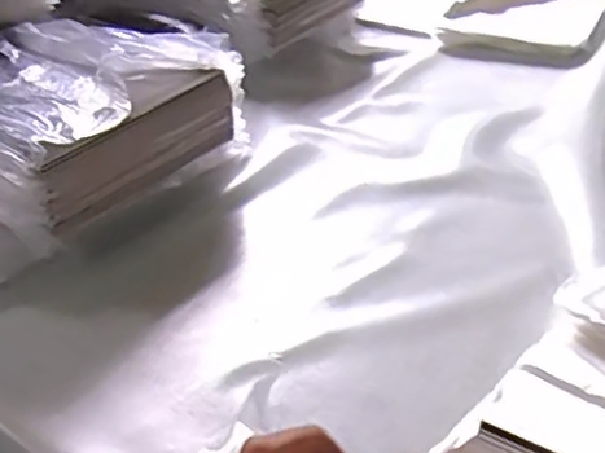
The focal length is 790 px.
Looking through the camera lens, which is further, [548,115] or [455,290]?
[548,115]

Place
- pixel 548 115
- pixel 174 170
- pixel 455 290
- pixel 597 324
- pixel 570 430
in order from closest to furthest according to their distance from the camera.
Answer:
pixel 570 430, pixel 597 324, pixel 455 290, pixel 174 170, pixel 548 115

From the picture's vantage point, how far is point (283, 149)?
3.160 ft

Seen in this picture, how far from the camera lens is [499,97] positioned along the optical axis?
1.073 meters

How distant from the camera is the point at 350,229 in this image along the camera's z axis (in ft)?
2.752

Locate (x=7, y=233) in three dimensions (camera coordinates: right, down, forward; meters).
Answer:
(-0.273, 0.007, 0.702)

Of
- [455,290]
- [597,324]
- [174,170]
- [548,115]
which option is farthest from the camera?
[548,115]

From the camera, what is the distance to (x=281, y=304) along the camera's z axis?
74.5 centimetres

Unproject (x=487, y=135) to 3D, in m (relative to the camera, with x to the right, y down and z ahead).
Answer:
(0.218, -0.110, 0.980)

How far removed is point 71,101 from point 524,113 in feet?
1.868

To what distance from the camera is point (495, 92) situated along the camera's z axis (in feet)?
3.563

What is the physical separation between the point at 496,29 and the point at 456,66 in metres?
0.107

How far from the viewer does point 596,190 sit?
0.836 meters

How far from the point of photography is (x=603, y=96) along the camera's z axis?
1050 millimetres

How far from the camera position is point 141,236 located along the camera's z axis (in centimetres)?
77.9

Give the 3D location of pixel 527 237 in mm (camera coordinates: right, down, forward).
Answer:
(208, 10, 776)

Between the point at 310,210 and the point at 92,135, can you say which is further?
the point at 310,210

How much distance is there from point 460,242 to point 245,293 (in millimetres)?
211

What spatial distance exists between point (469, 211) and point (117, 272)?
1.192 ft

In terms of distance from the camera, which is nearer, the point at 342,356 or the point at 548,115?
the point at 342,356

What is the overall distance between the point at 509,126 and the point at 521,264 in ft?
1.005

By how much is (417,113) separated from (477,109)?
0.074 metres

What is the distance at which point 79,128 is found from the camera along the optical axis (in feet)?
2.321
